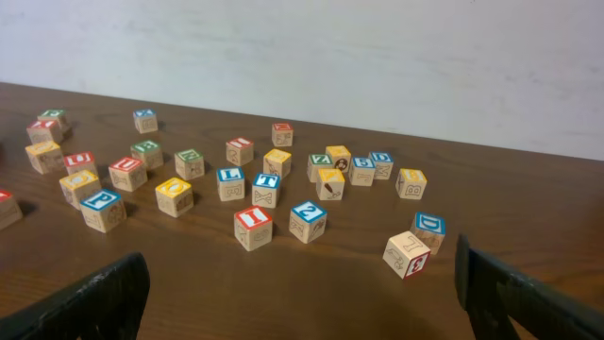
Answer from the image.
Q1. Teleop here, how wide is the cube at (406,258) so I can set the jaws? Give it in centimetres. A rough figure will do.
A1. The breadth of the cube at (406,258) is about 5 cm.

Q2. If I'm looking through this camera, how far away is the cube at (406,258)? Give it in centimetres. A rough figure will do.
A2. The cube at (406,258) appears at a camera distance of 29 cm.

